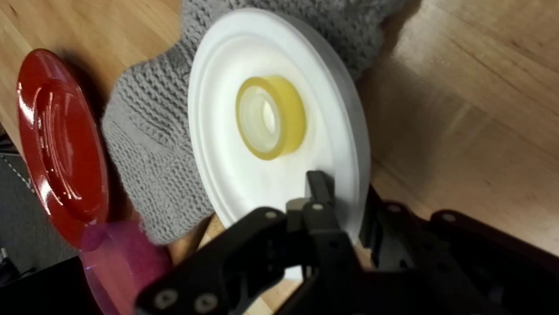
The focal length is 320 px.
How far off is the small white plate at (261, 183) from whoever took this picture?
About 202 millimetres
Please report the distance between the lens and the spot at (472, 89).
About 149 millimetres
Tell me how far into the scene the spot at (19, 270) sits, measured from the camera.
About 4407 millimetres
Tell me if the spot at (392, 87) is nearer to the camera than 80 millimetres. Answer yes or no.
No
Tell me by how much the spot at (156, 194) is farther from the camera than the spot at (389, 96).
About 122 millimetres
